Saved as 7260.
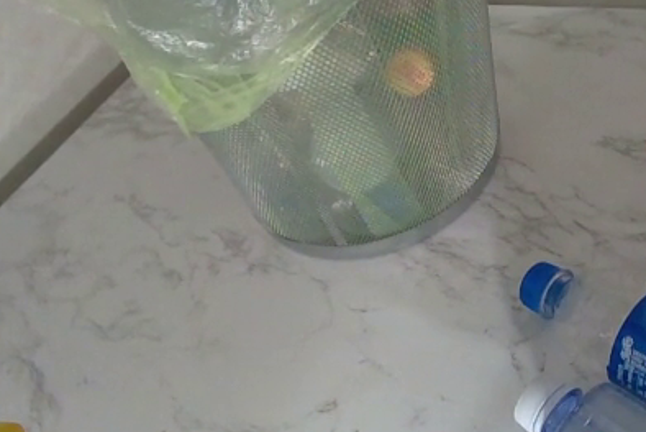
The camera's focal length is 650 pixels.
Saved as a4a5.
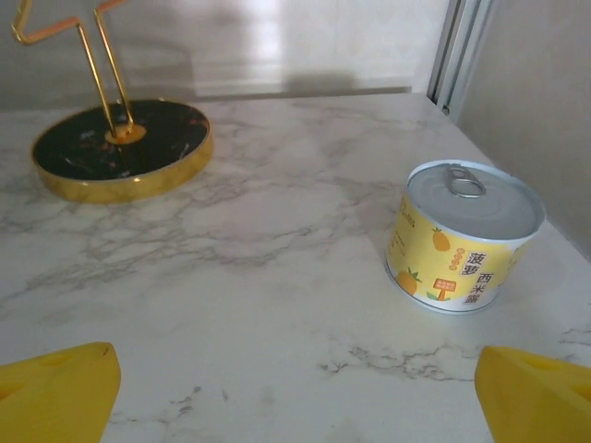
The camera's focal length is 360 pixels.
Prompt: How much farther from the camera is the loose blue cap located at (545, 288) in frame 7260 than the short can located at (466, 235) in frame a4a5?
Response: 0.190 metres

